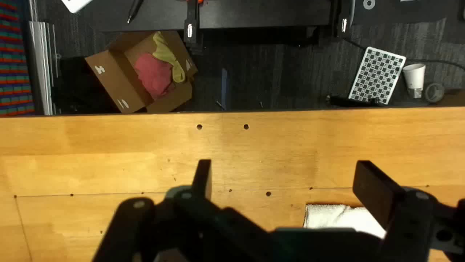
Is more or less of the checkered board at x=381, y=66 found on the photo's right half than on its left half?
[A] more
[B] less
A
Someone sharing the camera's viewpoint is told to glance toward the checkered board at x=381, y=66. With 12 o'clock straight ahead, should they glance nearer 9 o'clock or 3 o'clock?
[A] 9 o'clock
[B] 3 o'clock
B
